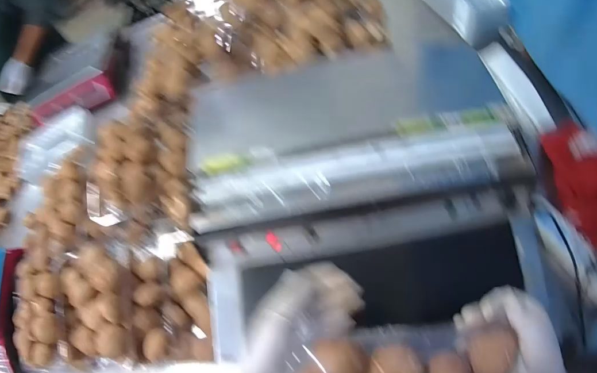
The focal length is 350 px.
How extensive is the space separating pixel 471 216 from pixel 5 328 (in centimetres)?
89.2

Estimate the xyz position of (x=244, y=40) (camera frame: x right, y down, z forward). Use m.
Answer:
(-0.117, -0.340, 0.761)

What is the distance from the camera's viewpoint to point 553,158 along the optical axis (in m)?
0.53

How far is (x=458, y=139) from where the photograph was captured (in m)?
0.44

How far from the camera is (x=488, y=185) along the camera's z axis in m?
0.42

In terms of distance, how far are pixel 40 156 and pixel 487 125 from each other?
0.96m

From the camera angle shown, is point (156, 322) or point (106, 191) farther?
point (106, 191)

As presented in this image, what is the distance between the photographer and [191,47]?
647mm

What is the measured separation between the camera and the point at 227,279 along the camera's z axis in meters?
0.46

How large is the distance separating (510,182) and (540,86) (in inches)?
13.46

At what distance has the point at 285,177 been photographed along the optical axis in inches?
17.96

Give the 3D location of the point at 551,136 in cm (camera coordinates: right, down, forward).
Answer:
(49.1, -10.9, 54.8)

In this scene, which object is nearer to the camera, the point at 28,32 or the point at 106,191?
the point at 106,191

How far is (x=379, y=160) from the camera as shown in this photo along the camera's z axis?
45.1 centimetres

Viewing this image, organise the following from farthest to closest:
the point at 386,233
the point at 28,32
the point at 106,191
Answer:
the point at 28,32 → the point at 106,191 → the point at 386,233

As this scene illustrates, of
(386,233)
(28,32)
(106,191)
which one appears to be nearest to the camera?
(386,233)

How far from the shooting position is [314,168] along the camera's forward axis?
0.46 m

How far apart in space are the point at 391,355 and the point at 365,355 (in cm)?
2.3

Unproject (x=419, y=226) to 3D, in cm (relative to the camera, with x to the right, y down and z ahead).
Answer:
(16.3, 5.0, 45.3)

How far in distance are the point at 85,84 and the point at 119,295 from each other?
62.7 cm

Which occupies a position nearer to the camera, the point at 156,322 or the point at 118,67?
the point at 156,322

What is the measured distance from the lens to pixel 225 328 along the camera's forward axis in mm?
447

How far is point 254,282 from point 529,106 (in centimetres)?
61.6
